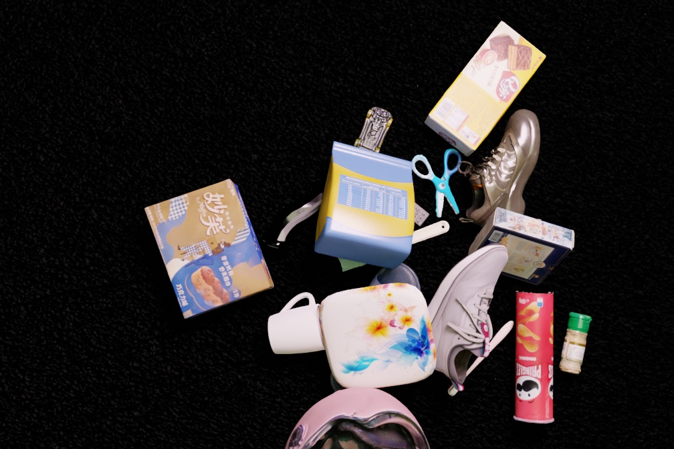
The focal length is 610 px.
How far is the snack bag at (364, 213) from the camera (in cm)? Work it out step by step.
Edge pixels: (380, 153), (358, 262)
True size parallel to the image plane ≈ 19.5 cm
Size in pixels = √((380 − 358)² + (262 − 153)²) = 111 px
Distance from the camera = focal length × true size / size in pixels = 610 × 19.5 / 111 = 107.2 cm
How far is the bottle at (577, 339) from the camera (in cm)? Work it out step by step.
Edge pixels: (581, 314), (569, 373)
True size parallel to the image plane ≈ 11.3 cm
Size in pixels = √((581 − 569)² + (373 − 314)²) = 60 px
Distance from the camera = focal length × true size / size in pixels = 610 × 11.3 / 60 = 114.9 cm
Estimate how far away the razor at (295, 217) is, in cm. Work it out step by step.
Edge pixels: (268, 245), (322, 194)
True size parallel to the image plane ≈ 13.5 cm
Size in pixels = √((322 − 268)² + (245 − 194)²) = 74 px
Distance from the camera = focal length × true size / size in pixels = 610 × 13.5 / 74 = 111.3 cm
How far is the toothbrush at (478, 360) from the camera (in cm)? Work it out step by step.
Edge pixels: (513, 321), (449, 394)
True size parallel to the image plane ≈ 18.1 cm
Size in pixels = √((513 − 449)² + (394 − 321)²) = 97 px
Distance from the camera = focal length × true size / size in pixels = 610 × 18.1 / 97 = 113.8 cm
